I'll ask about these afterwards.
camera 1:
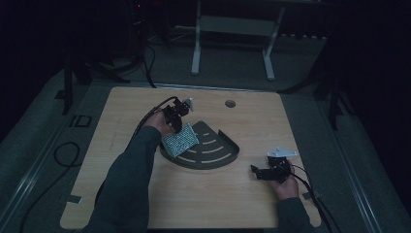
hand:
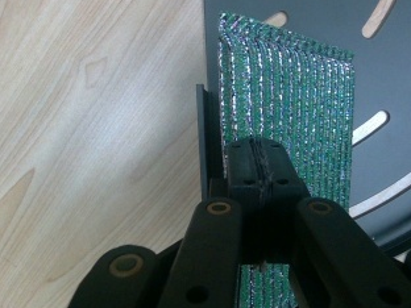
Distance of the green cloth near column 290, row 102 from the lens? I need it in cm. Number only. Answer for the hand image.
13.2
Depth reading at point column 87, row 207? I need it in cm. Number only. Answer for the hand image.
18.7
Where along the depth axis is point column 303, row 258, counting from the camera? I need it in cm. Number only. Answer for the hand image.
7.2
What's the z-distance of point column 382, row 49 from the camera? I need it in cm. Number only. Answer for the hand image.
15.3
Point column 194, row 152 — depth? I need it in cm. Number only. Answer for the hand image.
17.4
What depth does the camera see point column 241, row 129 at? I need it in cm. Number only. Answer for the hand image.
12.3
